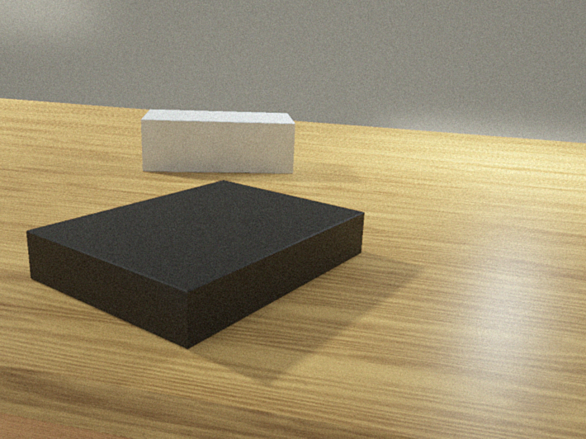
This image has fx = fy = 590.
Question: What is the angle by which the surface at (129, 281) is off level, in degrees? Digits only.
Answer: 90

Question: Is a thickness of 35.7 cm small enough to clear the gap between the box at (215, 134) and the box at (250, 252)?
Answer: no

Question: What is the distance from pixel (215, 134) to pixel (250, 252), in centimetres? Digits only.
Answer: 37.4

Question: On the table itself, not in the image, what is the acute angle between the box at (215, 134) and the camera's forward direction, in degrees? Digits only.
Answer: 83

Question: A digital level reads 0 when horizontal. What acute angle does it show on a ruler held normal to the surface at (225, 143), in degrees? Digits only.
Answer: 0

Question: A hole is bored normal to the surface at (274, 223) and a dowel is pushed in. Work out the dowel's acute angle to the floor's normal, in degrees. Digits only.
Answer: 0

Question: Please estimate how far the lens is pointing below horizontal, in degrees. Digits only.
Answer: 18

